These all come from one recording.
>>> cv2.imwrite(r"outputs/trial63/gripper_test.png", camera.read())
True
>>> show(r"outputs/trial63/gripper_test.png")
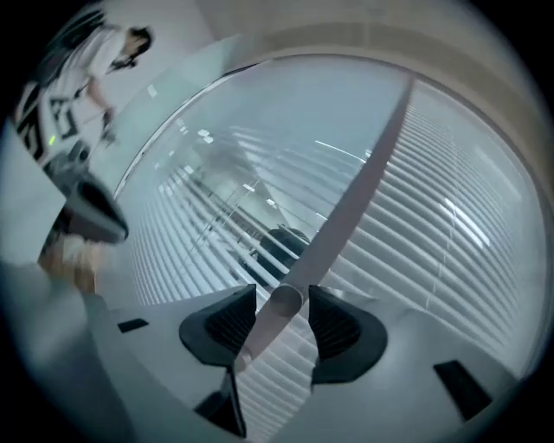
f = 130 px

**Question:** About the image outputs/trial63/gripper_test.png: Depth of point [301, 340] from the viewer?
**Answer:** approximately 11 centimeters

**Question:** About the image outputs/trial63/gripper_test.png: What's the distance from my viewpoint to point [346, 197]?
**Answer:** approximately 15 centimeters

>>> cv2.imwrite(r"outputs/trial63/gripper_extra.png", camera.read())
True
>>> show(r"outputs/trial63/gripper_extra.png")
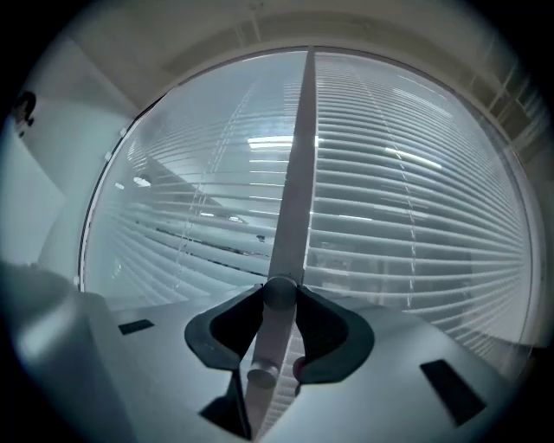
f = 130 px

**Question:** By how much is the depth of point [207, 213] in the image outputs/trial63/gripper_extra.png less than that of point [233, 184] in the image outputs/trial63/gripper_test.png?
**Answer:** 4 centimeters

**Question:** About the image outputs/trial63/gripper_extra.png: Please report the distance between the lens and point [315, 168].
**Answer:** approximately 15 centimeters

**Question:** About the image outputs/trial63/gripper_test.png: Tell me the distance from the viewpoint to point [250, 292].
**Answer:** approximately 9 centimeters

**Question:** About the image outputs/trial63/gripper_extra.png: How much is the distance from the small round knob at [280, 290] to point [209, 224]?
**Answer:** approximately 14 centimeters

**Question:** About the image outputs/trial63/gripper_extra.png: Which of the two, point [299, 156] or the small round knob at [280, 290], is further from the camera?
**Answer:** point [299, 156]

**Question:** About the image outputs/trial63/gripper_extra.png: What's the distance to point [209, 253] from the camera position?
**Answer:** approximately 17 centimeters

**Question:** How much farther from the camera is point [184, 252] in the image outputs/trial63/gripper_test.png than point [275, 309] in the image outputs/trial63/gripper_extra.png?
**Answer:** 11 centimeters

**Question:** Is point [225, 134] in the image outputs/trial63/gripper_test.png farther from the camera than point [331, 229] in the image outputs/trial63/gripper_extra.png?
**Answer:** yes

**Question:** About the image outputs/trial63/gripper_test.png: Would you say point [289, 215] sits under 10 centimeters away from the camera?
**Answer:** no

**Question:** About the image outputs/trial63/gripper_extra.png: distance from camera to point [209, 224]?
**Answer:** approximately 19 centimeters

